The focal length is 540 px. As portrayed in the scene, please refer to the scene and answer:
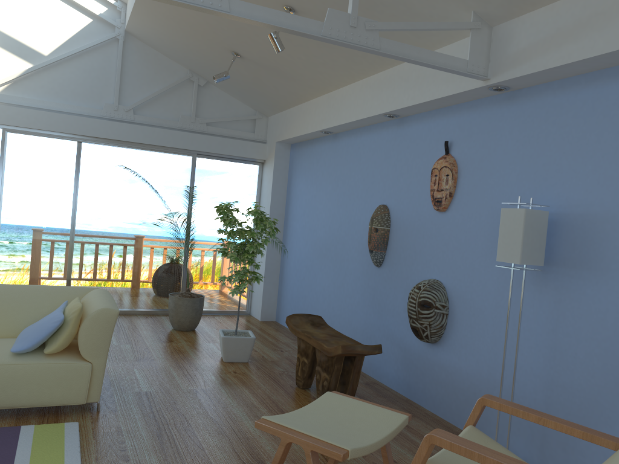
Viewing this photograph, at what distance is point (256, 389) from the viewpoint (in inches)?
157

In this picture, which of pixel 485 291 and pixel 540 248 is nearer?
pixel 540 248

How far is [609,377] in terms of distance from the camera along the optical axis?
2.62 meters

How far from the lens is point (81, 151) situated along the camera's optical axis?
19.6 ft

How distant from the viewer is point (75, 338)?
3739 millimetres

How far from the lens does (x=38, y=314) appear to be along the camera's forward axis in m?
3.65

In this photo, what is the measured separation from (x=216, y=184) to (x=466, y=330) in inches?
159

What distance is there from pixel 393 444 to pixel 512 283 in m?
1.18

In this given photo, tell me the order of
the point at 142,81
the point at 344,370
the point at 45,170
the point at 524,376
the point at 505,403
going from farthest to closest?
1. the point at 142,81
2. the point at 45,170
3. the point at 344,370
4. the point at 524,376
5. the point at 505,403

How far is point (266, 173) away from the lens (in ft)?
22.1

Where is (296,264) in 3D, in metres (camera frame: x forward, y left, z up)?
(6.20, 0.15, -0.38)

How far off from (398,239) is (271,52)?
6.94 feet

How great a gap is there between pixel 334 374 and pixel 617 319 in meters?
1.80

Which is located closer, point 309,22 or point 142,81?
point 309,22

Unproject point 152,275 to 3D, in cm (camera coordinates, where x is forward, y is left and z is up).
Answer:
(638, 187, -51)

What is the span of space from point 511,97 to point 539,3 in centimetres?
60

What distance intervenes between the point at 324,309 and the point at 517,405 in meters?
3.30

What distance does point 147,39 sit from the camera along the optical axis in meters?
6.05

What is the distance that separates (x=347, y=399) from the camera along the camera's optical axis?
2.64 m

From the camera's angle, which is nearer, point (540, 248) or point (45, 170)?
point (540, 248)

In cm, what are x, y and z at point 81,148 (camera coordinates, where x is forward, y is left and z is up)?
(598, 255, 93)

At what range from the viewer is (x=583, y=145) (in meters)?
2.85

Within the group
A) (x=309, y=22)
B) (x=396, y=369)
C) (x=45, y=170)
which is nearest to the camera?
(x=309, y=22)
